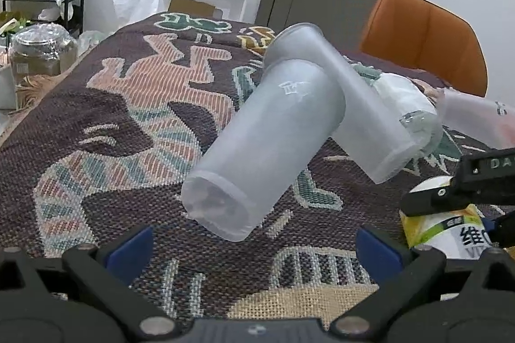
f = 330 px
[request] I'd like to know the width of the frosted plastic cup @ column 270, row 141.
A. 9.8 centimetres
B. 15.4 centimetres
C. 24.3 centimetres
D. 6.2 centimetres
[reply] D
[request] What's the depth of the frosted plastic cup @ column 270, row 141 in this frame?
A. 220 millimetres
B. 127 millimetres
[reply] A
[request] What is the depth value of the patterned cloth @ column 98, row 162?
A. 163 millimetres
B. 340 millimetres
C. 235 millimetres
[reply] C
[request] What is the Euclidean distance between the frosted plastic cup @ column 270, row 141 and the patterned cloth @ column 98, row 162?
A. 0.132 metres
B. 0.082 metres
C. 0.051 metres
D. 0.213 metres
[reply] A
